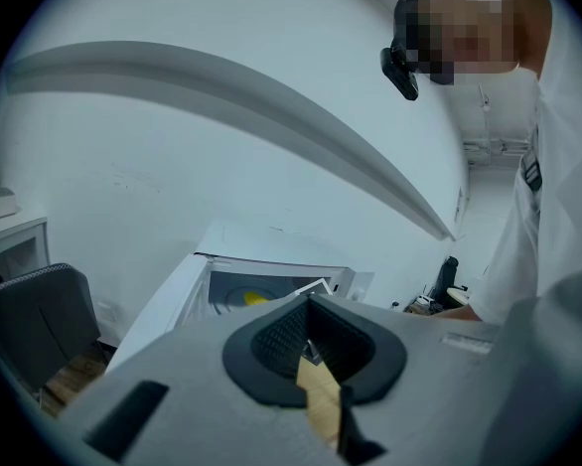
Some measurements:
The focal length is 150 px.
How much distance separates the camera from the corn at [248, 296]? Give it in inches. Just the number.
16.7

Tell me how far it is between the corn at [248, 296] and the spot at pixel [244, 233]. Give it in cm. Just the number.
18.9

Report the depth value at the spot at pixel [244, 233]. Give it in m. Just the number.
0.431

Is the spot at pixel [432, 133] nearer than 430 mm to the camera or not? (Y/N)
N.

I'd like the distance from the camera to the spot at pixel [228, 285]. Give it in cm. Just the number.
49.0

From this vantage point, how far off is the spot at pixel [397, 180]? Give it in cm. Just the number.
82.8

